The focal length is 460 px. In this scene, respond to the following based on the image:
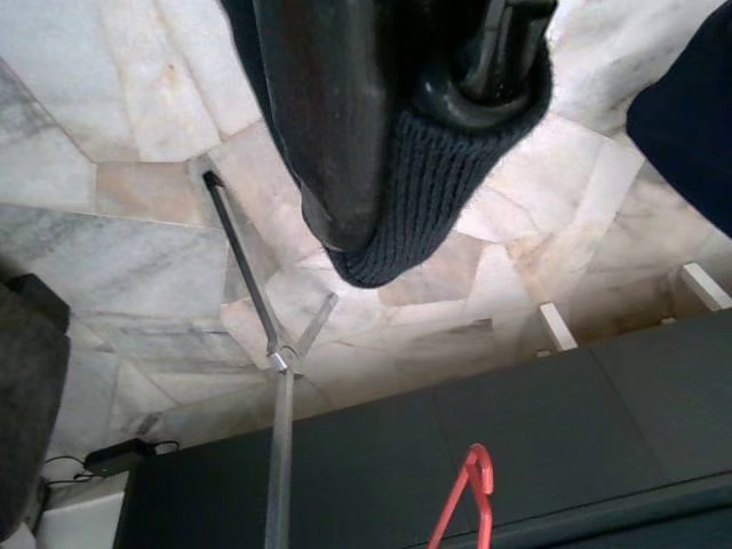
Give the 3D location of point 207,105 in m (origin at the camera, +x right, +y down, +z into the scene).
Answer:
(-0.258, -0.281, 0.748)

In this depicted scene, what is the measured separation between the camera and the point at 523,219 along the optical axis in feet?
3.290

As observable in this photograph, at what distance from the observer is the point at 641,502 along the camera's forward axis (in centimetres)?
79.9

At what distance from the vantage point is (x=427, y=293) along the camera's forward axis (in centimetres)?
112.0

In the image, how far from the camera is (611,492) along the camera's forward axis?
2.650ft

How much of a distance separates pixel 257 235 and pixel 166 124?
26.2cm

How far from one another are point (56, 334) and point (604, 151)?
1146 millimetres

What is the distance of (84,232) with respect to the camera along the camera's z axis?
2.834ft

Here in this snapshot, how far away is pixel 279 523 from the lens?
1.748 feet

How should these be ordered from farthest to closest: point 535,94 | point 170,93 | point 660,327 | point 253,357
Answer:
point 253,357, point 660,327, point 170,93, point 535,94

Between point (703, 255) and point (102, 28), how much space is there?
1400 mm

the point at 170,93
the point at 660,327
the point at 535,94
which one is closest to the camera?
the point at 535,94

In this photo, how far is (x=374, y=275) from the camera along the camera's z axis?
0.091 meters

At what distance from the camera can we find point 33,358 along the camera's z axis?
2.690ft

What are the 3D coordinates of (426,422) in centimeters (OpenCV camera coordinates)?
(12.8, 30.6, 96.7)

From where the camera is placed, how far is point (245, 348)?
1.153 meters

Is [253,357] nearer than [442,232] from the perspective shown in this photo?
No

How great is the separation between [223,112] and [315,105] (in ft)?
2.516

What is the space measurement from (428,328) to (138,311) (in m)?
0.703

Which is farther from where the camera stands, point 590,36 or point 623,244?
point 623,244

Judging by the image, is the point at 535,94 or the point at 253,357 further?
the point at 253,357

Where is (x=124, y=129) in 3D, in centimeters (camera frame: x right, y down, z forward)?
(-39.8, -24.3, 75.2)

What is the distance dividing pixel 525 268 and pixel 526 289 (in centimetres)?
8.3
